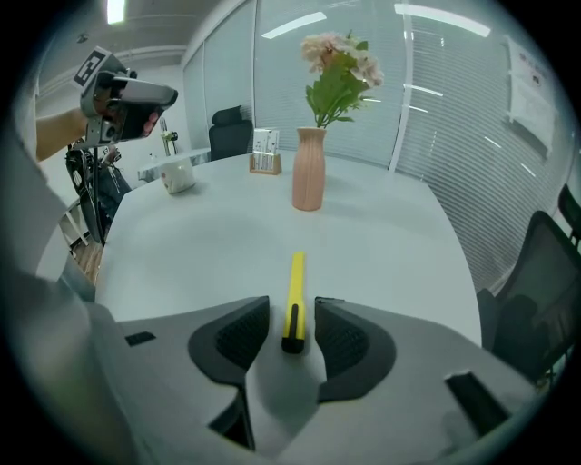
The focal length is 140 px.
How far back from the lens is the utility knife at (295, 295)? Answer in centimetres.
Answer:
11.5 centimetres
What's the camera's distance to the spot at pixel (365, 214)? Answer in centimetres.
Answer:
23.4 centimetres
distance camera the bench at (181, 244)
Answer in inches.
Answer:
6.5 inches
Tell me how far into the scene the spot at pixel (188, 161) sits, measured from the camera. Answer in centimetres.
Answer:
30.2 centimetres
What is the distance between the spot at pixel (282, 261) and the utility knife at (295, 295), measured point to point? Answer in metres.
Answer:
0.046 metres
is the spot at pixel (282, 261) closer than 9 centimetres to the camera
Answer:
nope
